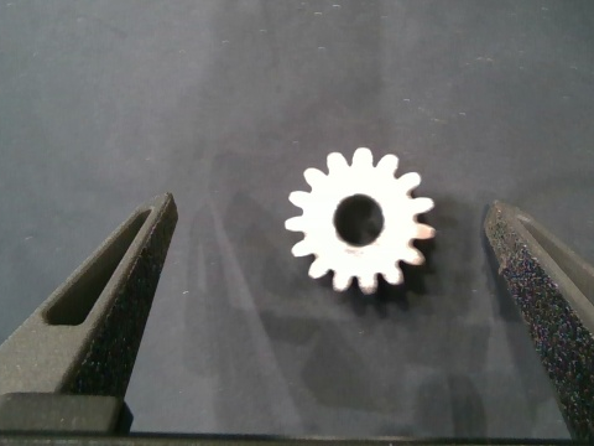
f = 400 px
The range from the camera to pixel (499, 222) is 11.4 cm.
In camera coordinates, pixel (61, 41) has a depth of 16.3 cm.
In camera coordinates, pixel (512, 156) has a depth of 13.3 cm.
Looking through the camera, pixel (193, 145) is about 15.2 cm away.
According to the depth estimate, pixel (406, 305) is 13.8 cm from the camera.
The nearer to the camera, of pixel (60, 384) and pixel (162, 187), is pixel (60, 384).
